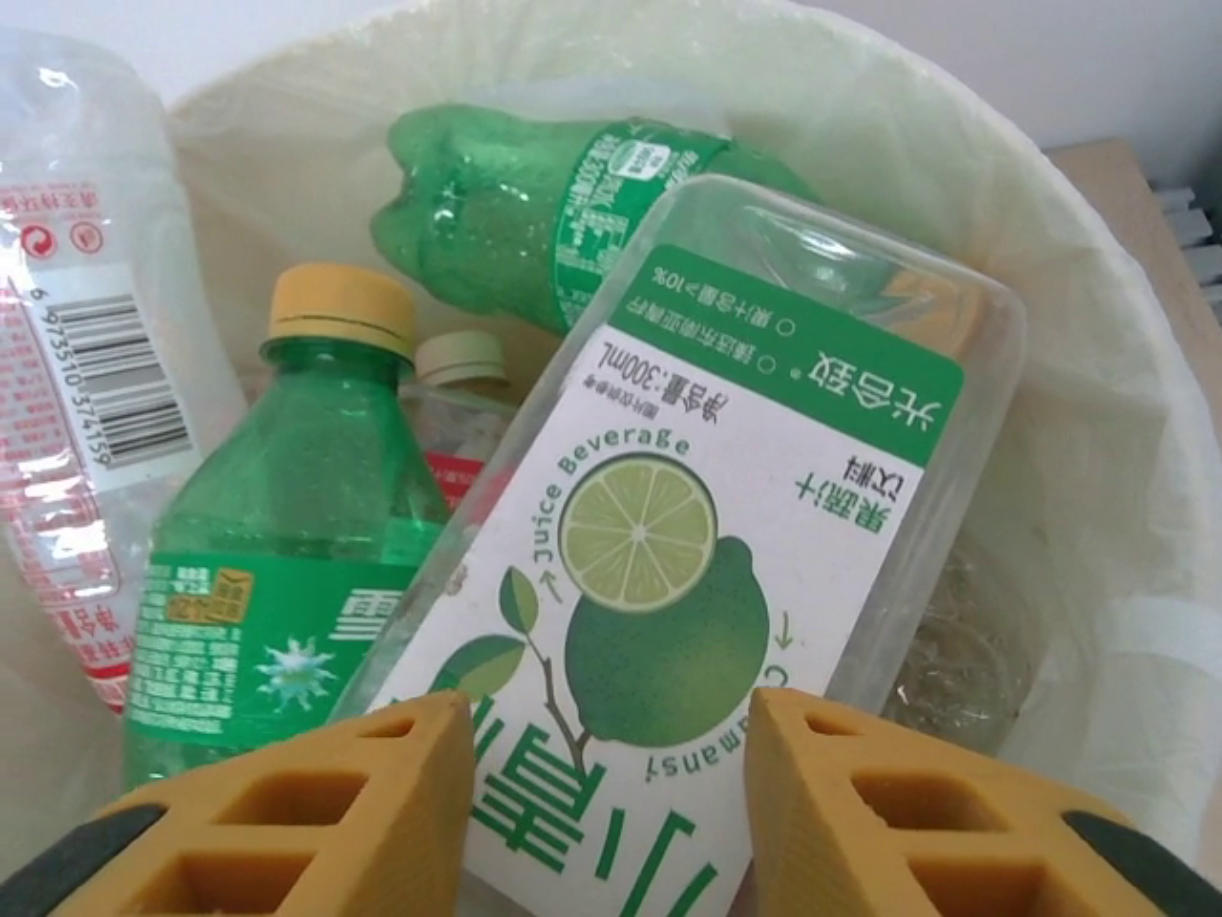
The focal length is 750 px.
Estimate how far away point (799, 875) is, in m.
0.070
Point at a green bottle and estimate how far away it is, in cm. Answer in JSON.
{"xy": [294, 539], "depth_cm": 12.7}
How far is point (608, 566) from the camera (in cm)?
10.3
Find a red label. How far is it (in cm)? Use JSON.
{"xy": [455, 467], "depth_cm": 15.6}
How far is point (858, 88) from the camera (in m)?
0.174
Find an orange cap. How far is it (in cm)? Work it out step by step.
Position in the image: (319, 300)
Edges: (273, 297), (412, 317)
Size in pixels = sqrt((412 - 273)^2 + (317 - 297)^2) = 140 px
Actual size: about 2.5 cm
Distance from the camera = focal length * actual size / size in pixels = 750 * 2.5 / 140 = 13.4 cm
